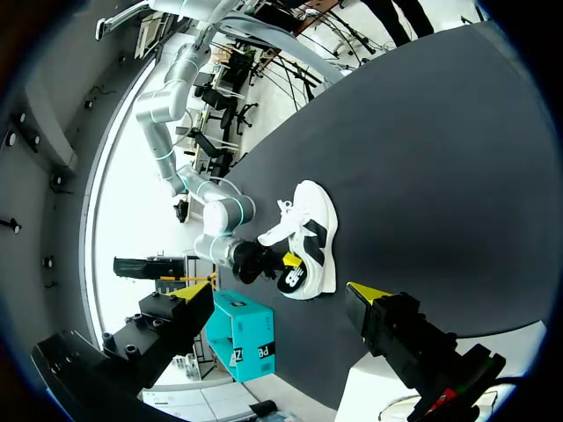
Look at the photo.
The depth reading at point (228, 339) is 31.3 inches.
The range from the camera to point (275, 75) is 96.9 inches.
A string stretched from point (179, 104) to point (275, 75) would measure 112.1 inches.
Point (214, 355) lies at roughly 104.9 inches from the camera.
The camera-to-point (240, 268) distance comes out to 16.6 inches.
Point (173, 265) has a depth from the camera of 92.9 inches.
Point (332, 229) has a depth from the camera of 16.1 inches.
